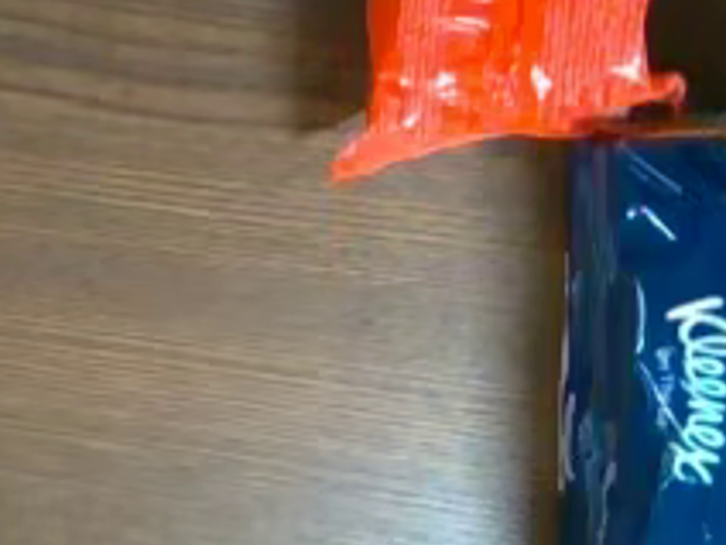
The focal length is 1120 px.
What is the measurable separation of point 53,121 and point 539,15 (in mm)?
139

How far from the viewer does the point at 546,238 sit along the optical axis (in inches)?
13.43

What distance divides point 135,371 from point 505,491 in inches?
4.60

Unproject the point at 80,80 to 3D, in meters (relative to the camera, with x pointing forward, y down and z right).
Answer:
(0.316, -0.056, -0.082)

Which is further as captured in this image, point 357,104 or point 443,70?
point 357,104

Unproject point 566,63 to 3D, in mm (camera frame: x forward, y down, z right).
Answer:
(271, -48, 44)

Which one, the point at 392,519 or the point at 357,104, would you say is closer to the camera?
the point at 357,104

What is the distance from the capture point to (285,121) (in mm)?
325

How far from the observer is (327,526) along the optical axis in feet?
1.16

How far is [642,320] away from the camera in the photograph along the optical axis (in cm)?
29.4

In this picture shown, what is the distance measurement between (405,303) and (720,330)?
0.291ft

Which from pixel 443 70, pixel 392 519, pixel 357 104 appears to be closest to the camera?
pixel 443 70

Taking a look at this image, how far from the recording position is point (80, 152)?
320 mm

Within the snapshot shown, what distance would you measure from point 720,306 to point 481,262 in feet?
0.24

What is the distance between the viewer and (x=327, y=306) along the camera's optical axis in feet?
1.11

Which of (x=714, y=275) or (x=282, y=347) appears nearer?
(x=714, y=275)

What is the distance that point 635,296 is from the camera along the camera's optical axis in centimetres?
29.5

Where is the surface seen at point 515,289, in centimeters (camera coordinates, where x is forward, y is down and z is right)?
(34.3, 0.5, 4.1)

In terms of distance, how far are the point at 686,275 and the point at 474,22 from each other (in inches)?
3.05

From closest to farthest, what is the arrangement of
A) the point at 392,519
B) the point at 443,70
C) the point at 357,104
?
the point at 443,70 → the point at 357,104 → the point at 392,519

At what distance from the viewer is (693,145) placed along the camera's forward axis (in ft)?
0.94

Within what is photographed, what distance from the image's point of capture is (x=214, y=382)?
340 mm

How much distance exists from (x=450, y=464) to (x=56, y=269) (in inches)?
5.22
